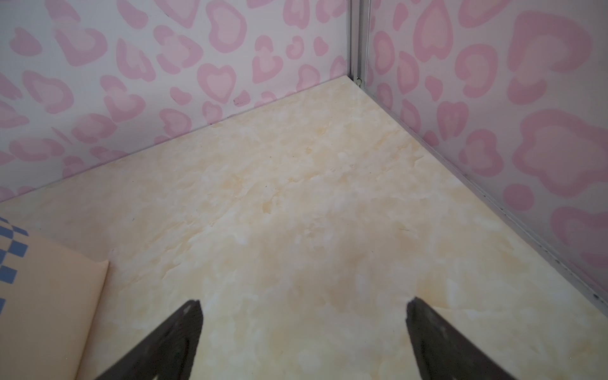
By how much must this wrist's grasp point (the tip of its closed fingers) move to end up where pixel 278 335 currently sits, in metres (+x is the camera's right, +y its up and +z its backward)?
(-0.022, -0.079, -0.109)

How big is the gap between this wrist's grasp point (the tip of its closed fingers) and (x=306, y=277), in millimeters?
141

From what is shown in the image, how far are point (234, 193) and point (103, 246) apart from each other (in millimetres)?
196

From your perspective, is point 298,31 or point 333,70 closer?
point 298,31

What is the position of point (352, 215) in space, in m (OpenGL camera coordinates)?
(0.063, -0.028, -0.264)

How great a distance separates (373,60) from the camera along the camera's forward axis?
0.45 metres

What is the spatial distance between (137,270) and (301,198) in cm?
22.7

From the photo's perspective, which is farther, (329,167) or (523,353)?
(329,167)

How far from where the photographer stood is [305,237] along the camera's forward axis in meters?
0.26

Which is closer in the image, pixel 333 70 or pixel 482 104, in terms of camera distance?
pixel 482 104

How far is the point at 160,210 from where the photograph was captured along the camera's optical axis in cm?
32.6

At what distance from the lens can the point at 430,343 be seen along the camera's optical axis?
0.08m

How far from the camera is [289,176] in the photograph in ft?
1.05

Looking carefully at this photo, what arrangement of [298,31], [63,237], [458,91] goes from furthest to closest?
[298,31] > [63,237] > [458,91]

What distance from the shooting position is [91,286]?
0.809 feet

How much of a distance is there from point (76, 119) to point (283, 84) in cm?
39.7

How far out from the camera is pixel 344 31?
0.44 m

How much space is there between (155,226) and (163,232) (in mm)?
21

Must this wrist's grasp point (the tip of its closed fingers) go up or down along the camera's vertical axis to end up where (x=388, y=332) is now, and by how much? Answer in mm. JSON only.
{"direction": "down", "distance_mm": 68}

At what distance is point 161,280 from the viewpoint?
0.26m

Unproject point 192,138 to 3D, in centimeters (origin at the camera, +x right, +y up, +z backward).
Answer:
(-21.9, 9.9, -42.4)

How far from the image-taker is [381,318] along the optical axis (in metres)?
0.20

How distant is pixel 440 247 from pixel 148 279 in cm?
34.0

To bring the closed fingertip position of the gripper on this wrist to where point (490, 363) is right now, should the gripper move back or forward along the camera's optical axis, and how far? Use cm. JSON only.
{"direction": "back", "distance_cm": 3.2}

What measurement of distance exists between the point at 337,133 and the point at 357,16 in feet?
0.75

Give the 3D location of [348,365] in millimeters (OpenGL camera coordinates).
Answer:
(40, -140, -182)

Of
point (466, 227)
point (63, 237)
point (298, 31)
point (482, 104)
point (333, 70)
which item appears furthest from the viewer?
point (333, 70)
